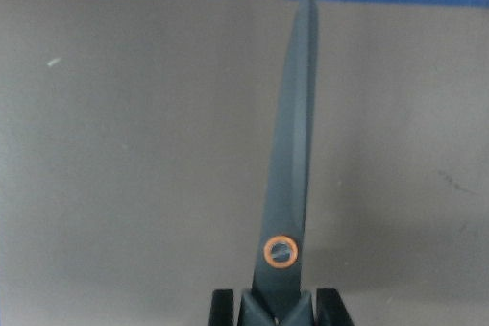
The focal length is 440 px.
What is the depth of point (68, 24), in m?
0.18
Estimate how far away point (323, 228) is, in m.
0.19
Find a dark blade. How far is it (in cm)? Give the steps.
Pixel: (274, 285)
Endpoints: (274, 316), (297, 10)
Span in the image = √((297 − 274)² + (316 − 10)²) = 307 px
Physical span ≈ 9.8 cm
Depth = focal length × physical span ÷ span in the image = 440 × 9.8 ÷ 307 = 14.0 cm
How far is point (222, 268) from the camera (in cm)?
19.6
